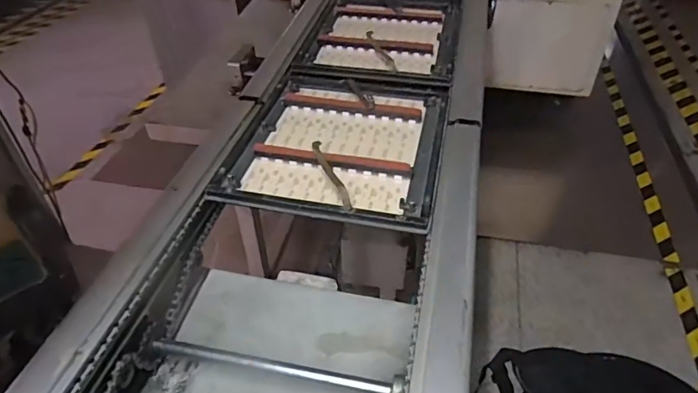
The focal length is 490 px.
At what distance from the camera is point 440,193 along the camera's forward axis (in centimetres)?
59.1

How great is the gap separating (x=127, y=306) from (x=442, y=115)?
0.484 metres

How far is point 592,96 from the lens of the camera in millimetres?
1996

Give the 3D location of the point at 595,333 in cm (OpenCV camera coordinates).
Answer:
(66.7, 37.1, 131.8)

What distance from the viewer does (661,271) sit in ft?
4.588

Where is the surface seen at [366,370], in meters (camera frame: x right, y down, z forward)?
(0.019, 0.193, 0.539)

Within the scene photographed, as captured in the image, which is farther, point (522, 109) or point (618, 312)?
point (522, 109)

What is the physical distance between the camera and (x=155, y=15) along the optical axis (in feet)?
5.498

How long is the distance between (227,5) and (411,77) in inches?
39.88

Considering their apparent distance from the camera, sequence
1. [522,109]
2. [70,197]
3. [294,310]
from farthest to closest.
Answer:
[522,109] → [70,197] → [294,310]

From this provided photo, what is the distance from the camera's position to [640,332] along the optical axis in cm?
130.0

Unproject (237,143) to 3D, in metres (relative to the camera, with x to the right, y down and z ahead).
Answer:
(-0.153, -0.072, 0.669)

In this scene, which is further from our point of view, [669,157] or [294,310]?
[669,157]

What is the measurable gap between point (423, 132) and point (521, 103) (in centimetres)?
167.6

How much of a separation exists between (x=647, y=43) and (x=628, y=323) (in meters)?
1.554

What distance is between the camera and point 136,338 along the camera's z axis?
50.3 cm

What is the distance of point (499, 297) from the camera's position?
1390 mm

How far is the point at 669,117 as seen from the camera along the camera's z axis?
191.9 cm

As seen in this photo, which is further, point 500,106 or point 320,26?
point 500,106

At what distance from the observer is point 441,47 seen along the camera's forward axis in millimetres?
862

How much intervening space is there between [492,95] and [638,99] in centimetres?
60.1

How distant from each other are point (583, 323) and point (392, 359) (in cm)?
100.5

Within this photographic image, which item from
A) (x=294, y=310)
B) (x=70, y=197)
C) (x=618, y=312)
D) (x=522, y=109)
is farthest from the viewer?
(x=522, y=109)
